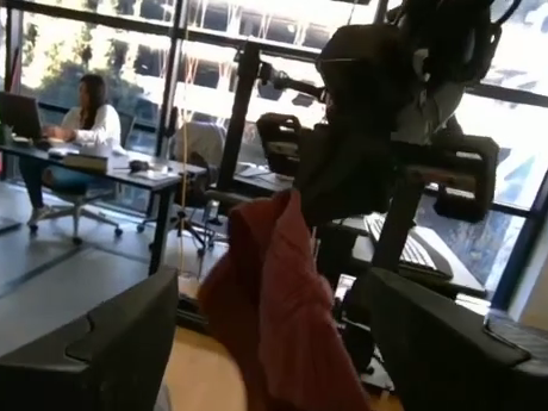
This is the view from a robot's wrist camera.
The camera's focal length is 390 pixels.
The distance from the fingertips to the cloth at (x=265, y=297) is 121 millimetres.
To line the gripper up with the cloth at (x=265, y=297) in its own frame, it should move 4 millimetres to the right and 66 millimetres down.
